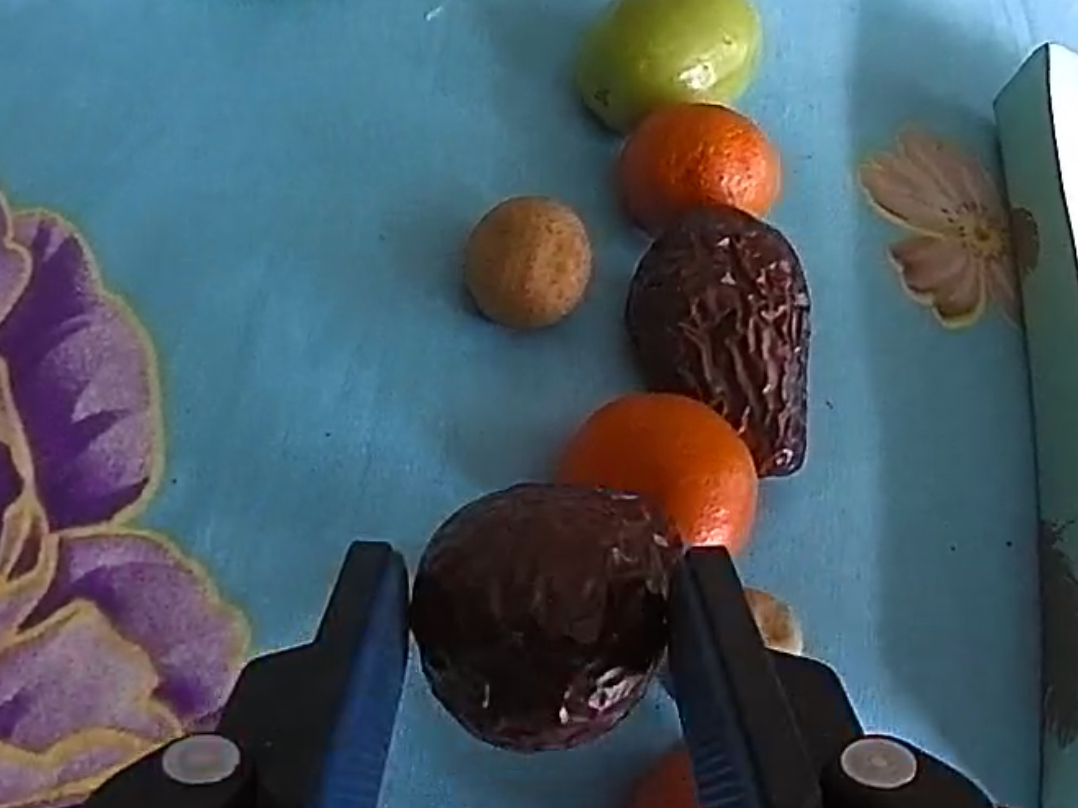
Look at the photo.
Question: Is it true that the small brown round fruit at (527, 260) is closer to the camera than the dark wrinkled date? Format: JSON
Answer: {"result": "no"}

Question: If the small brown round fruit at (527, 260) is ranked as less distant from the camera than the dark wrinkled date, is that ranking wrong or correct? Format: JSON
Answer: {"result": "wrong"}

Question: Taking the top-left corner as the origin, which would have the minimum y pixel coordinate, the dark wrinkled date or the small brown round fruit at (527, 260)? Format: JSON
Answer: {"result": "the small brown round fruit"}

